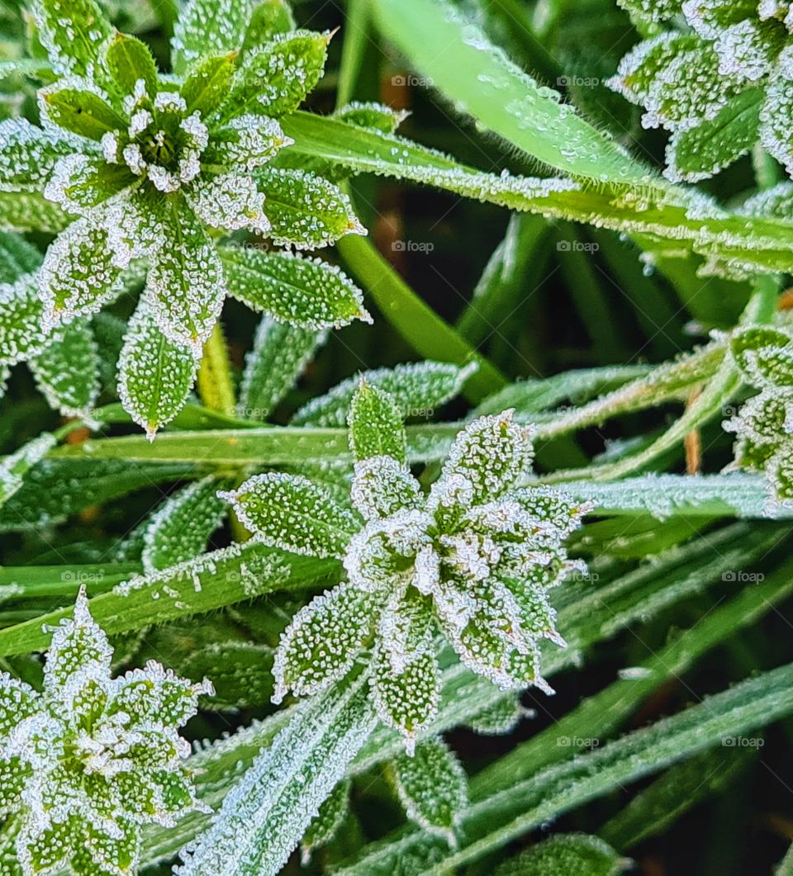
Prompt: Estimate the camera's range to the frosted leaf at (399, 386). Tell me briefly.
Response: I'd say 0.107 meters.

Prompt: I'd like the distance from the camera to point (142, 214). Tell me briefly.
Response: About 0.090 meters from the camera.

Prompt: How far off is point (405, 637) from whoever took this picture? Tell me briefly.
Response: It's roughly 0.091 meters from the lens.

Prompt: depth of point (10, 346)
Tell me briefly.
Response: The depth is 0.096 meters.

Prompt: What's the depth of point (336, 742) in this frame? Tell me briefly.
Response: Around 0.095 meters.

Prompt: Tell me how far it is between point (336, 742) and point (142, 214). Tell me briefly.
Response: My estimate is 0.039 meters.

